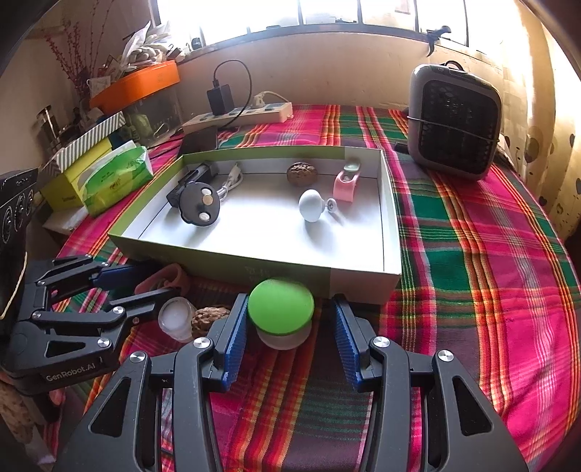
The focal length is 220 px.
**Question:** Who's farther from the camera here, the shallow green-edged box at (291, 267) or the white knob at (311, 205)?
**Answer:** The white knob, by depth.

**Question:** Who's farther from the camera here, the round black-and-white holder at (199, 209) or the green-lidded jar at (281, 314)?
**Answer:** The round black-and-white holder, by depth.

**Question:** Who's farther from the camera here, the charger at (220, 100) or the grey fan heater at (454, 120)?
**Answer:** The charger, by depth.

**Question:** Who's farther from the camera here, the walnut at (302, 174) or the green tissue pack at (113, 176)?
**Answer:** The green tissue pack, by depth.

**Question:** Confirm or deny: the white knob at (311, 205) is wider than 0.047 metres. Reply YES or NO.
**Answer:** NO

